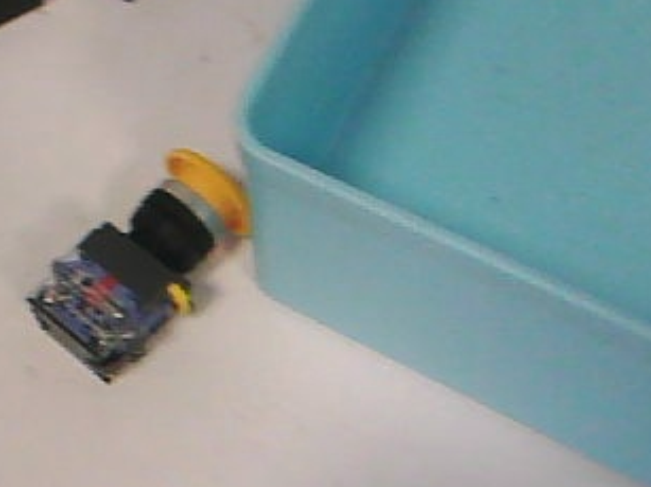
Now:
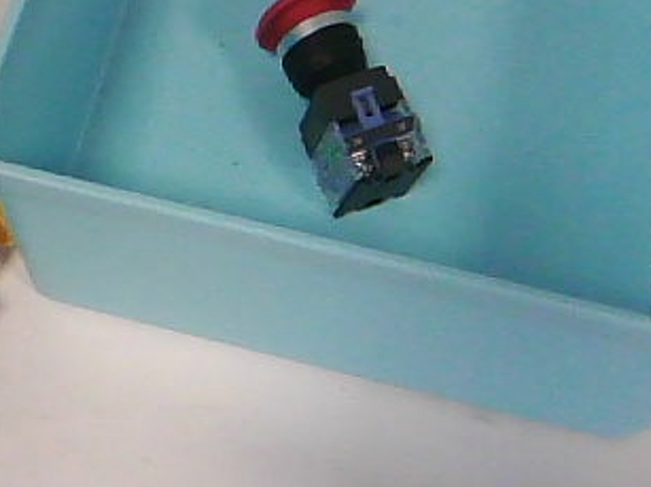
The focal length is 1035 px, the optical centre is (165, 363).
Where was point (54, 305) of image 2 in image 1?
[268, 302]
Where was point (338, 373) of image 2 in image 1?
[553, 439]
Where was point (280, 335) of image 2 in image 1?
[503, 385]
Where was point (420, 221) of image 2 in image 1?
out of view
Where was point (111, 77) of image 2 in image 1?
[377, 82]
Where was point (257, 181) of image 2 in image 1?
[509, 218]
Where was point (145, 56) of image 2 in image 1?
[417, 66]
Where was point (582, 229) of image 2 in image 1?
out of view
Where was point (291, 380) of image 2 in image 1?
[500, 434]
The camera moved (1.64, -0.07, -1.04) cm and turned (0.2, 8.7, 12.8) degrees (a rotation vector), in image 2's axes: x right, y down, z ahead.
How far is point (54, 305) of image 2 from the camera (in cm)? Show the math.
In image 1: (268, 302)
Lens distortion: small
Corrected for the turn = (268, 302) rotated by (-0.2, -8.7, -12.8) degrees = (96, 302)
Disparity in x = 96 - 54 = 42 px
Pixels from centre = 96 - 165 = -69 px
Depth = (focal length * move right - pixels from centre * move ahead) / disparity = (1035 * 1.64 - (-69) * (-1.04)) / 42 = (1697.4 - 71.76) / 42 = 1625.64 / 42 = 38.7 cm
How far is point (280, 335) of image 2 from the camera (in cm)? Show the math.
In image 1: (503, 385)
Lens distortion: small
Corrected for the turn = (503, 385) rotated by (-0.2, -8.7, -12.8) degrees = (334, 332)
Disparity in x = 334 - 280 = 54 px
Pixels from centre = 334 - 165 = 169 px
Depth = (focal length * move right - pixels from centre * move ahead) / disparity = (1035 * 1.64 - 169 * (-1.04)) / 54 = (1697.4 - (-175.76)) / 54 = 1873.16 / 54 = 34.7 cm
